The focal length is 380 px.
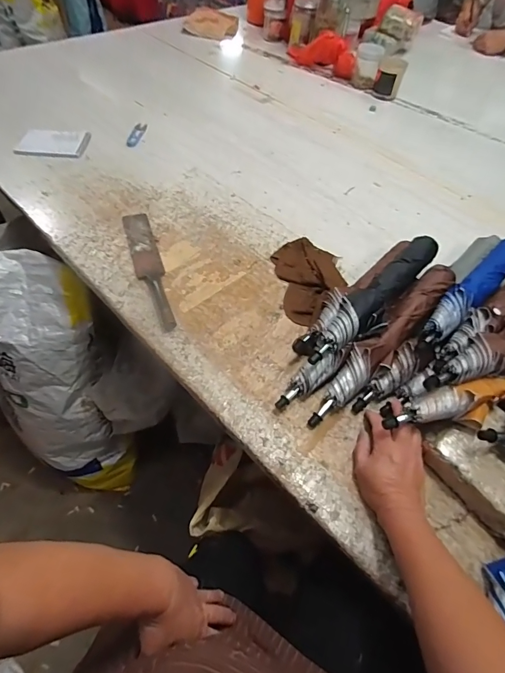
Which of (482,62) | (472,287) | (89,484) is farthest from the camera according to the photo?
(482,62)

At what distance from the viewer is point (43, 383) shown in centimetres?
85.5

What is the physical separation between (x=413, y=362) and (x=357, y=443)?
0.489ft

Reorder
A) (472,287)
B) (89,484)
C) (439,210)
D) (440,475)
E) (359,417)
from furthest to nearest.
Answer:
(89,484), (439,210), (472,287), (359,417), (440,475)

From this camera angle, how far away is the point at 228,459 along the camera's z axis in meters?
0.800

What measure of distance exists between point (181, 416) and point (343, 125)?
98.5 cm

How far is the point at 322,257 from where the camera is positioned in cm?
72.2

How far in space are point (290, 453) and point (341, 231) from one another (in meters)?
0.501

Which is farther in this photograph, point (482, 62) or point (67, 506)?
point (482, 62)

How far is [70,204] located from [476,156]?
3.431 feet

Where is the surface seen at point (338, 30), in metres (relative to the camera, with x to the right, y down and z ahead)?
(0.293, -1.042, 1.280)

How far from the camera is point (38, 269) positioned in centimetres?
78.1

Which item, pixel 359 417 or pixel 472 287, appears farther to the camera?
pixel 472 287

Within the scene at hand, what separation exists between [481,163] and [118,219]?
3.089 ft

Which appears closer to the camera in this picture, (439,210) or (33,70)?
(439,210)

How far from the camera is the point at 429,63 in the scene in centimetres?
165.0

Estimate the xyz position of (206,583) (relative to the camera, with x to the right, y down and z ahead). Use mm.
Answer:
(-65, 353, 536)

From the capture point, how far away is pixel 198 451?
114.3cm

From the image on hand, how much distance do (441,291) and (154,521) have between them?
1.048 metres

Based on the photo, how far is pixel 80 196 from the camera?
814 mm

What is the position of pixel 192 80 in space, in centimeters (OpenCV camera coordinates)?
(-19.4, -83.1, 122.1)

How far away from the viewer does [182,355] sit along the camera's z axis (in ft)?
1.919

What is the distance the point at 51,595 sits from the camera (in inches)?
11.73
